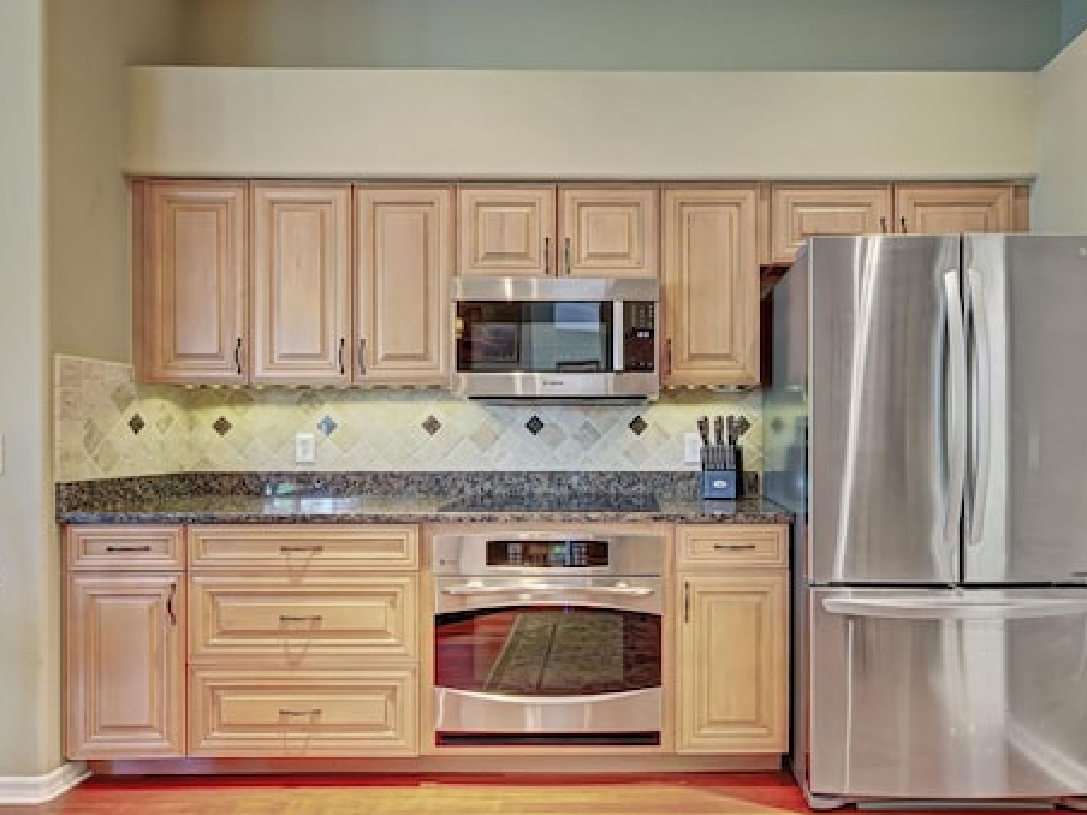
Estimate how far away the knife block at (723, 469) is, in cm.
334.0
